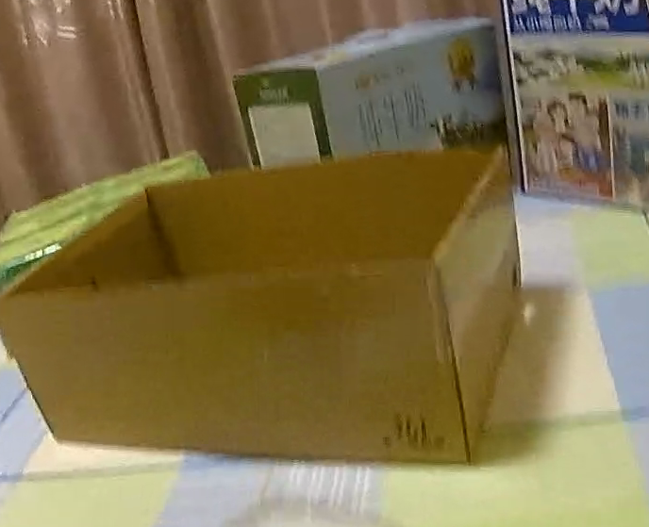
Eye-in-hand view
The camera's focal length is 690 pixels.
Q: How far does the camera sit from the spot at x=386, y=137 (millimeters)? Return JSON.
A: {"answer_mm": 670}
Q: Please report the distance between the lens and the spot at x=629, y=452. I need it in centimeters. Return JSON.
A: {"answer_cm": 36.4}
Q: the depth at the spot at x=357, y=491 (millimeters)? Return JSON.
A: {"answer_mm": 392}
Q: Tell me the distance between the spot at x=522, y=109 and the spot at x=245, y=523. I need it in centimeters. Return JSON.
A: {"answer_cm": 55.5}
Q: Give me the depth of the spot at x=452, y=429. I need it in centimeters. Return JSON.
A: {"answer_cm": 37.8}
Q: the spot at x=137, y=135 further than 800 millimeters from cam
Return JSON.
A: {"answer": true}
